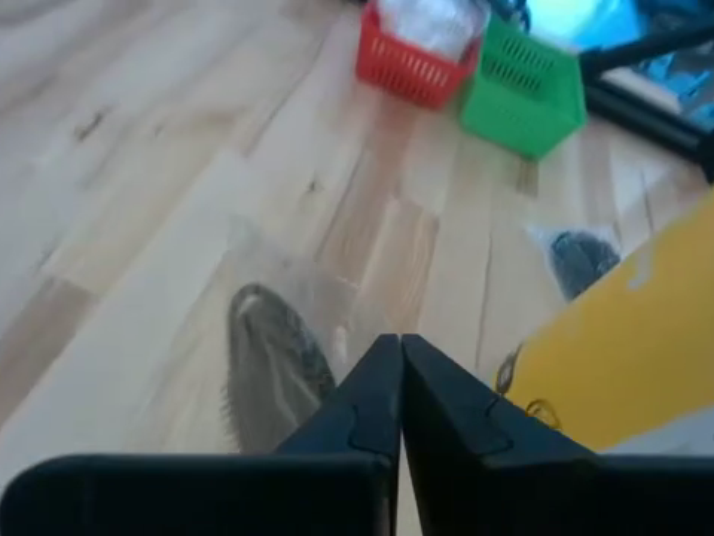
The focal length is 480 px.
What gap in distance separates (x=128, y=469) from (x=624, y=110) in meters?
0.687

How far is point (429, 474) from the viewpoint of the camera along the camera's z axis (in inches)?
3.13

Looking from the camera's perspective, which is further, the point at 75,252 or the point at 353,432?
the point at 75,252

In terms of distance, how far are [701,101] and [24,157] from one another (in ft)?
2.552

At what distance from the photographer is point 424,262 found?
354 mm

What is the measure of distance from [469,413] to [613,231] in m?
0.452

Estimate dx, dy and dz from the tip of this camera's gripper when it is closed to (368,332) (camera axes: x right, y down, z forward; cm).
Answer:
(-0.4, 2.1, 19.4)

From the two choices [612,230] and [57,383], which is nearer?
[57,383]

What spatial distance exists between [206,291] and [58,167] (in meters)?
0.127

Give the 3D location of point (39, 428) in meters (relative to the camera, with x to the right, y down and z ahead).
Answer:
(-0.144, 0.073, 0.217)

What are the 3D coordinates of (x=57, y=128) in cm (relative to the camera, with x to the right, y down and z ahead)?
(-20.0, -9.3, 32.1)

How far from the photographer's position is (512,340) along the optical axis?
336 mm

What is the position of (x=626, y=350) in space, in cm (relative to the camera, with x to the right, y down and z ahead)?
(10.8, 3.3, 18.9)

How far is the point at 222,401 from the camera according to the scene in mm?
250

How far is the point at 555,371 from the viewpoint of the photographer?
8.92 inches

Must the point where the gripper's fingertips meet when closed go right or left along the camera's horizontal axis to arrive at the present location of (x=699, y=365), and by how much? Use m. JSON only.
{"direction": "right", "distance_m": 0.108}

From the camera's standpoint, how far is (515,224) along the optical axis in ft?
1.363

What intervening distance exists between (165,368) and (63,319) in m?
0.059

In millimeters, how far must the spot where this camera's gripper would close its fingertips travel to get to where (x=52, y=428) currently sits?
194

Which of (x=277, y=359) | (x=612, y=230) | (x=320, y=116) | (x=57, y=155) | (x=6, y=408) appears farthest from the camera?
(x=612, y=230)

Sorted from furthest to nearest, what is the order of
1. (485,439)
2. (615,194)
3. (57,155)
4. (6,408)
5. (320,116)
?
(615,194), (320,116), (57,155), (6,408), (485,439)

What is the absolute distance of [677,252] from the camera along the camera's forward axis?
0.573 ft

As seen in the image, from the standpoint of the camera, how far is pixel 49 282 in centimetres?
25.9

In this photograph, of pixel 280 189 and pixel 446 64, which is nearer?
pixel 280 189

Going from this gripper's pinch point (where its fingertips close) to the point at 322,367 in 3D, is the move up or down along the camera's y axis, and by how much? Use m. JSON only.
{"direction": "down", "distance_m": 0.037}

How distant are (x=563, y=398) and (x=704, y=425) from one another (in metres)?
0.059

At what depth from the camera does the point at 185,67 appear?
15.79 inches
